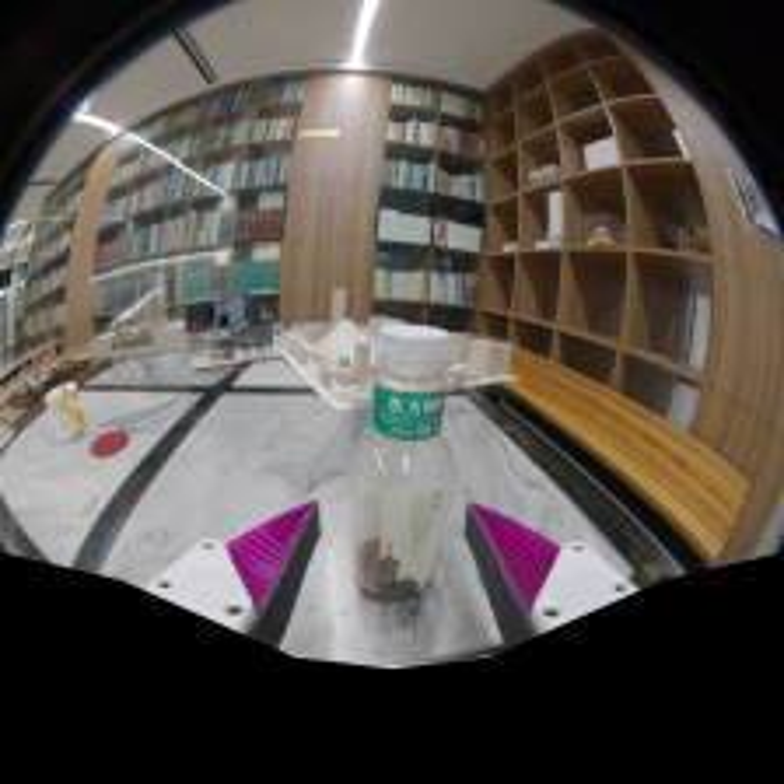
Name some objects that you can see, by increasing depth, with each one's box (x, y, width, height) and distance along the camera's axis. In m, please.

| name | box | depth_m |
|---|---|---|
| clear plastic bottle | [354, 326, 104, 276] | 0.164 |
| wooden cube shelf | [560, 252, 66, 88] | 1.534 |
| wooden cube shelf | [556, 332, 64, 53] | 1.710 |
| wooden cube shelf | [514, 252, 46, 70] | 2.014 |
| bookshelf | [374, 77, 112, 252] | 2.149 |
| wooden cube shelf | [511, 322, 42, 35] | 2.185 |
| wooden cube shelf | [480, 256, 34, 59] | 2.465 |

